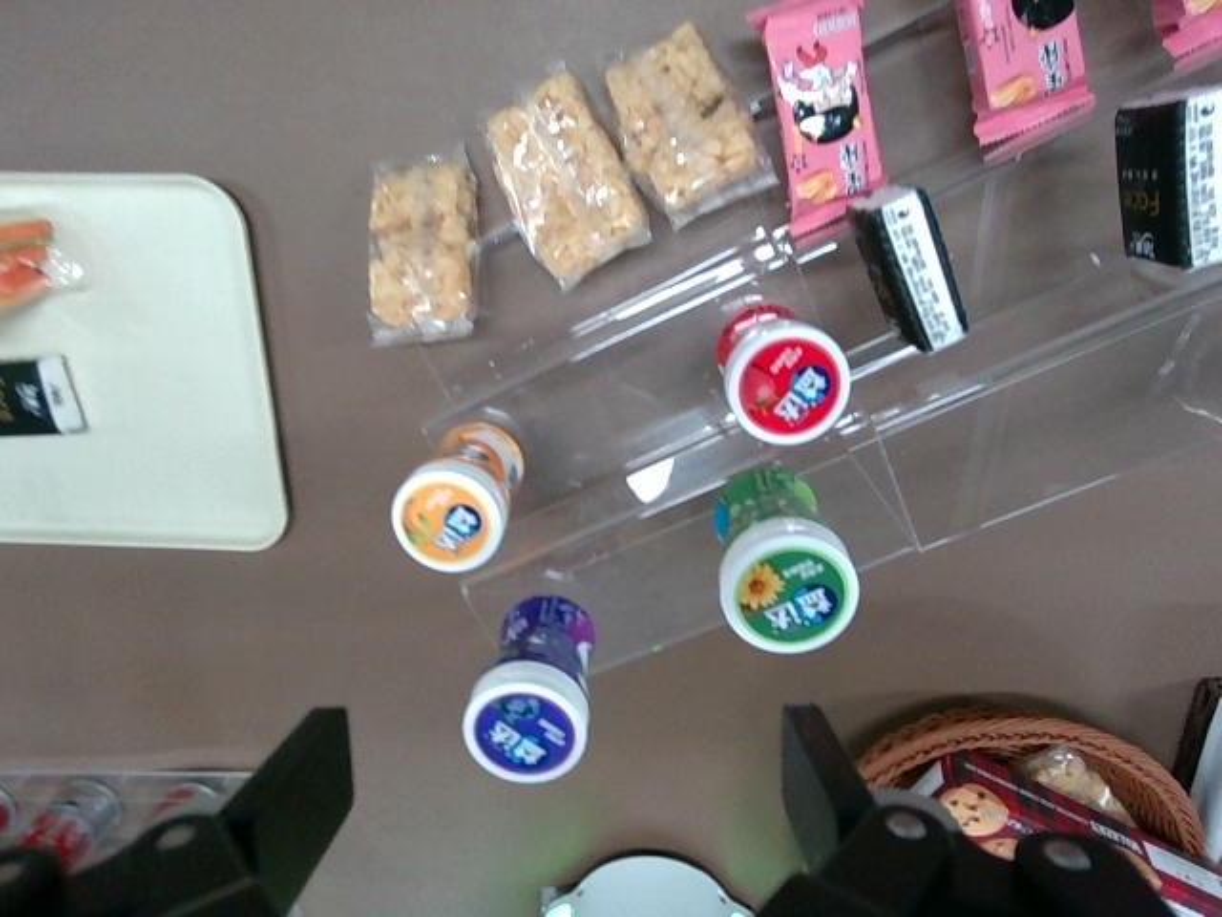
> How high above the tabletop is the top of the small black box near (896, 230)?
0.143 m
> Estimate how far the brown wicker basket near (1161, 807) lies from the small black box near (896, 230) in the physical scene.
0.500 m
